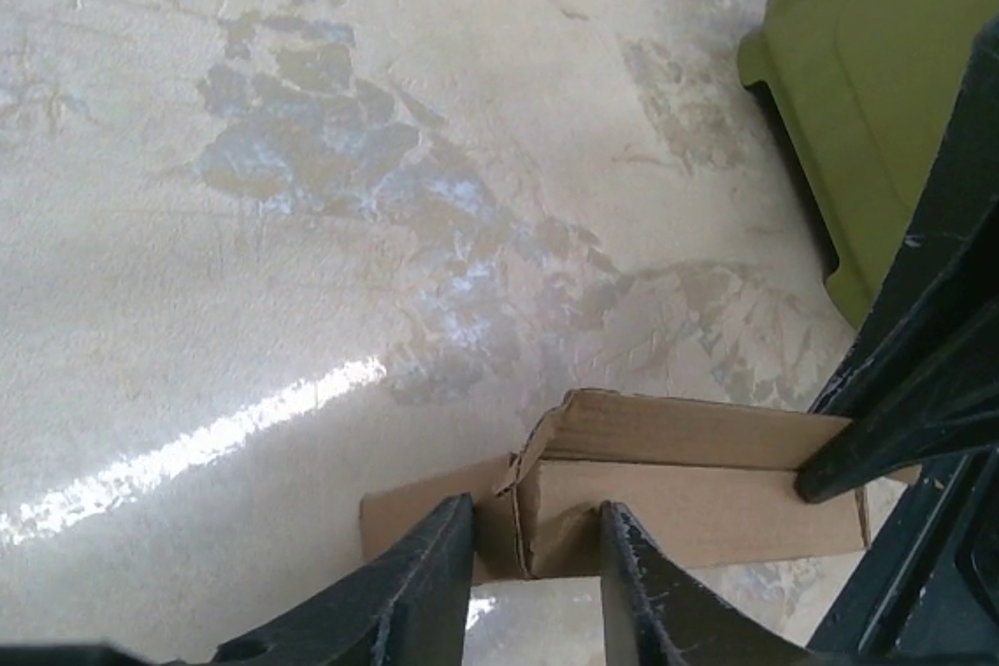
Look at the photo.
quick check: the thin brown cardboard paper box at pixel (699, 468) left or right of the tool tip Right.
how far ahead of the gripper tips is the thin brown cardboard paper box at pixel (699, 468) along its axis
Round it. 0.02 metres.
